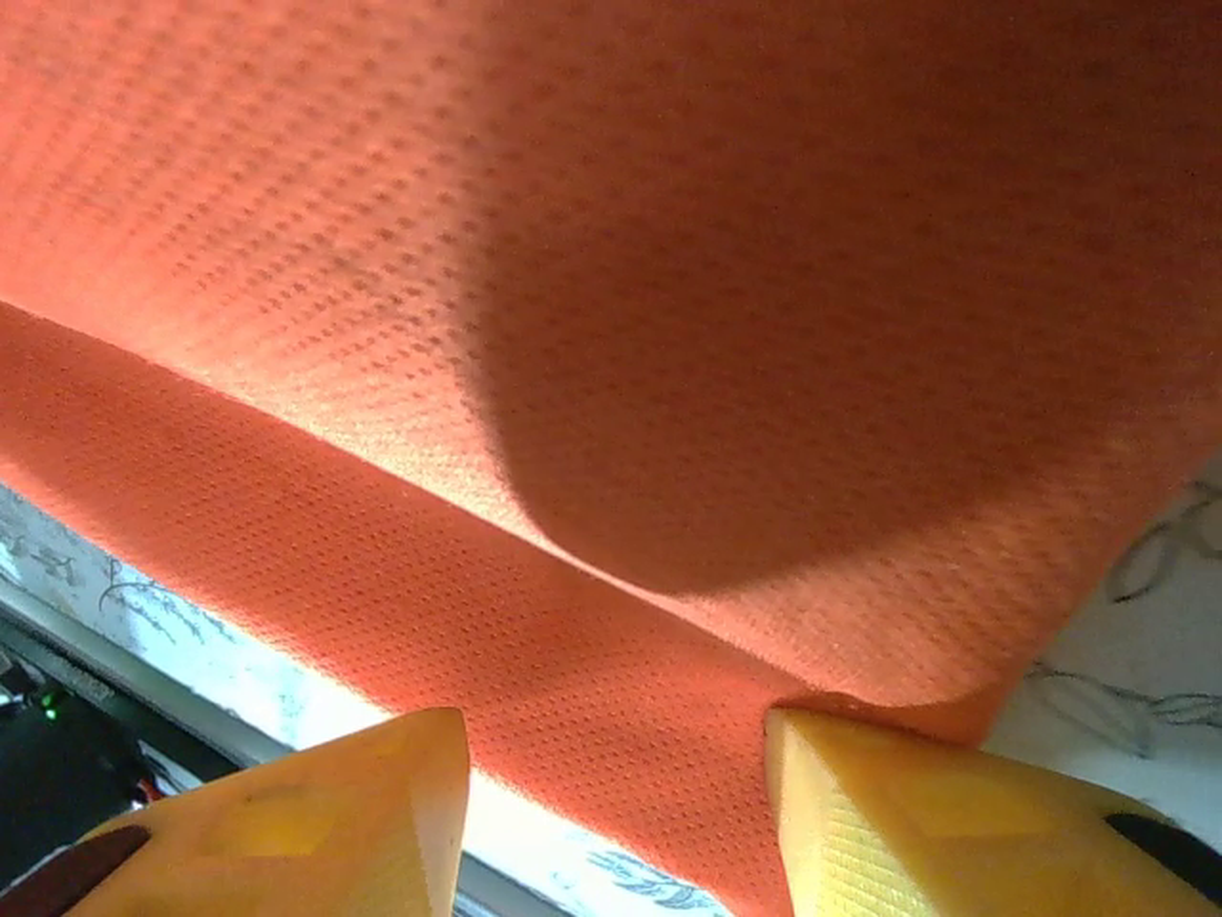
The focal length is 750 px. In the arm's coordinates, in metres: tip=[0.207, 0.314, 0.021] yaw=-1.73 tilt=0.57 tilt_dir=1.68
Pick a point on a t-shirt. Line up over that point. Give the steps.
T-shirt: at (631, 287)
Spot straight below the gripper: (660, 691)
Error right in the picture ≈ 0.002 m
Error up in the picture ≈ 0.060 m
Picture right, in the arm's axes = (cos(yaw), sin(yaw)) = (cos(-1.73), sin(-1.73)) = (-0.159, -0.987)
Picture up, in the arm's axes = (-sin(yaw), cos(yaw)) = (0.987, -0.159)
Move = error right × picture right + error up × picture up = 0.002 × (-0.159, -0.987) + 0.060 × (0.987, -0.159) = (0.059, -0.012) m
Target = tip + move = (0.207, 0.314) + (0.059, -0.012) = (0.266, 0.302) m
Length of the move = √(0.059² + (-0.012)²) = 0.060 m
Lined up already (within 0.02 m)? 0.060 ≥ 0.02, so no
